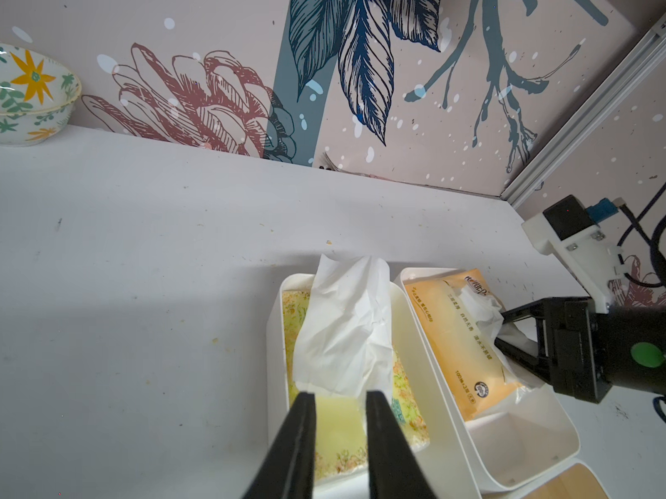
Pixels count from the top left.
How far does the camera sit from point x=557, y=250? Round it.
Answer: 9 inches
Which sits closer to the camera, point x=308, y=31 or point x=416, y=336, in this frame?
Answer: point x=416, y=336
Could you work out the distance between point x=309, y=198 and point x=277, y=48? Round it.
Answer: 8 inches
Does the camera see point x=277, y=48 at a greater distance than point x=527, y=319?
Answer: yes
